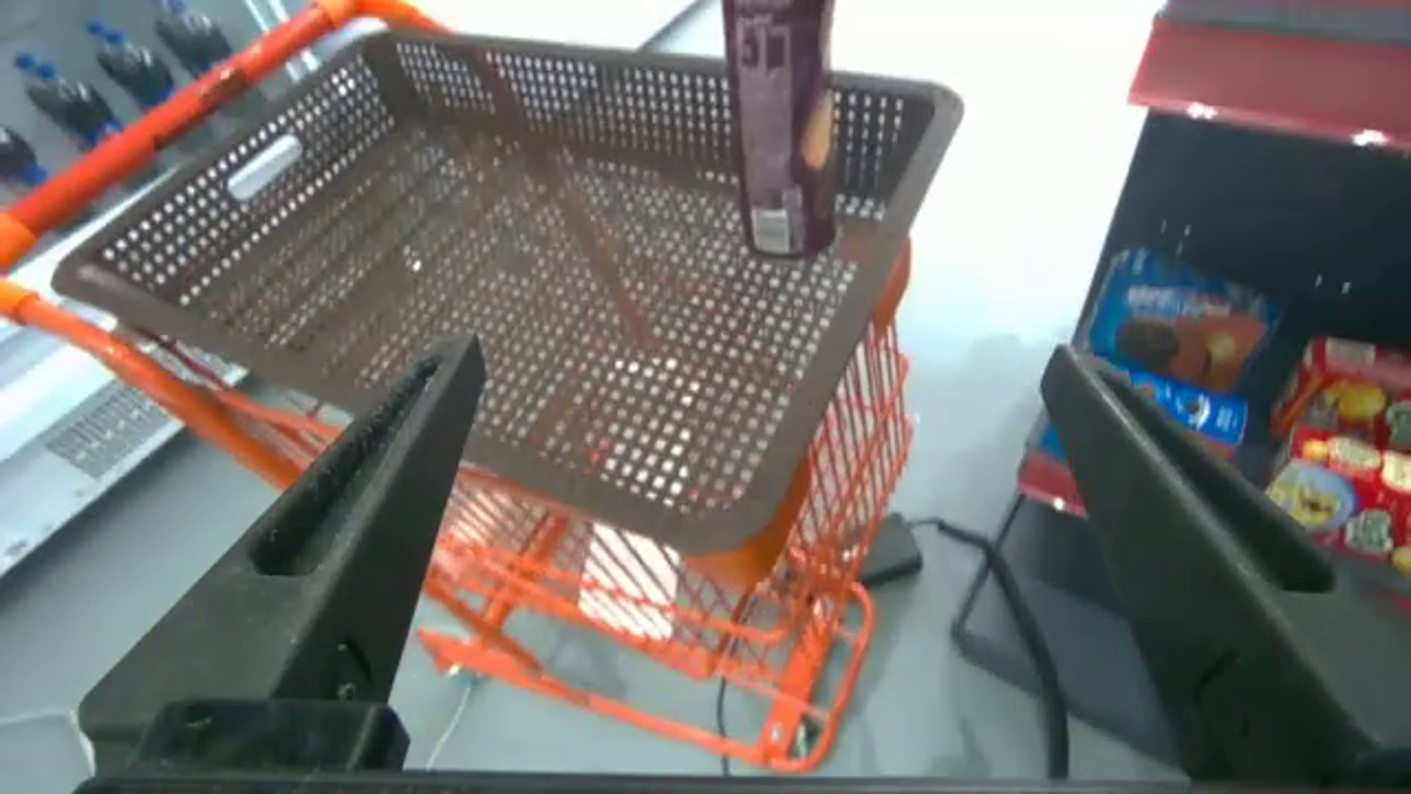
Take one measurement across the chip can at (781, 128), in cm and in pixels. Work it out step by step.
Physical span ~ 5.7 cm
Endpoints: (734, 129), (831, 128)
Span in pixels = sqrt((831 - 734)**2 + (129 - 128)**2) = 97 px
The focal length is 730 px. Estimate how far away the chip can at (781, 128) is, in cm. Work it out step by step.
Distance from the camera = focal length * physical span / span in pixels = 730 * 5.7 / 97 = 42.9 cm
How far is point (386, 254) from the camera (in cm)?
56.7
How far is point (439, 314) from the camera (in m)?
0.520
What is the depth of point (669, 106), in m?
0.551
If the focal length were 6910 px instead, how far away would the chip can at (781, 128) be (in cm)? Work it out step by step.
Distance from the camera = focal length * physical span / span in pixels = 6910 * 5.7 / 97 = 406.1 cm
